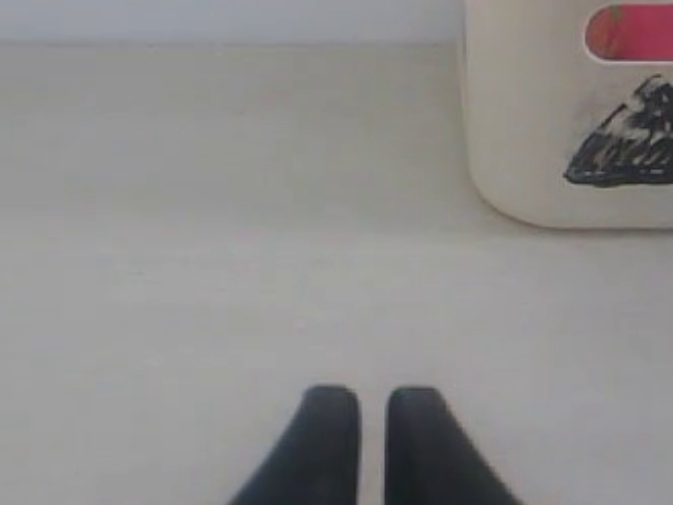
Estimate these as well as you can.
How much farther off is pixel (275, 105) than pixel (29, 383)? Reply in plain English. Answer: Estimated 19.7 centimetres.
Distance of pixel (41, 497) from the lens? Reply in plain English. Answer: Roughly 37.4 centimetres.
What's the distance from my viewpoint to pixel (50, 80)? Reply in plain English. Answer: 66.4 centimetres, roughly.
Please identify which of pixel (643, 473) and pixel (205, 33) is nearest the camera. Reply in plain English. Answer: Pixel (643, 473) is the nearer one.
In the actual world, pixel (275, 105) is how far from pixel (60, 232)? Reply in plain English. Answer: Straight line: 16.6 centimetres.
